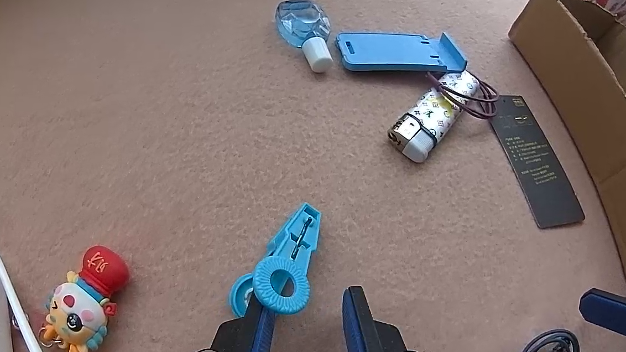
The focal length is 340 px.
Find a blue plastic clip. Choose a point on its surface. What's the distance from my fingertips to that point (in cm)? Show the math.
Where the fingertips would meet: pixel (308, 293), depth ≈ 13.1 cm
Blue plastic clip: pixel (286, 260), depth ≈ 11.5 cm
Forward = object depth − fingertip depth = 11.5 − 13.1 = -1.6 cm
Right of the fingertips ≈ -0.7 cm
Down from the fingertips ≈ -1.6 cm
Total distance = √(forward² + right² + down²) = √((-1.6)² + (-0.7)² + (-1.6)²) = 2.4 cm
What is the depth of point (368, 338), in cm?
8.8
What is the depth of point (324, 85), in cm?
17.7
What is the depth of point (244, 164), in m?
0.15
